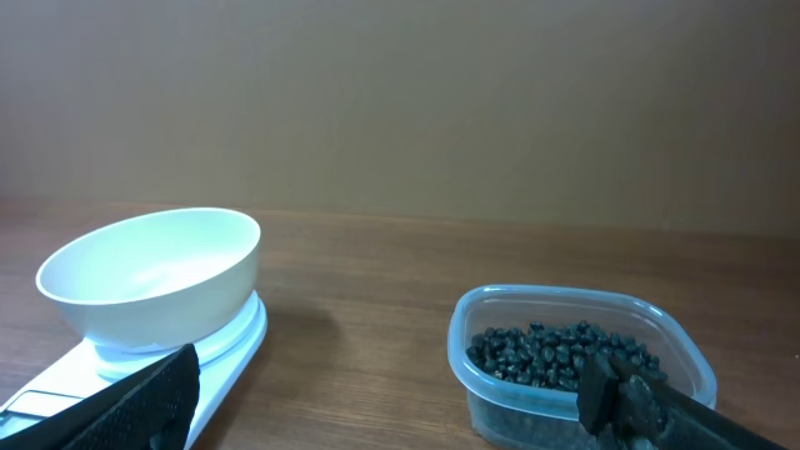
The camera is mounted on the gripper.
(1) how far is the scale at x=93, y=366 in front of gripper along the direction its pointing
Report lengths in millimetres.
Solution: 175 millimetres
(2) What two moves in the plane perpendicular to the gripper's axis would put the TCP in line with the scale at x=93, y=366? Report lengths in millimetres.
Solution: 247 millimetres to the left / 170 millimetres down
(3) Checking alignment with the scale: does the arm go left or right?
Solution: left
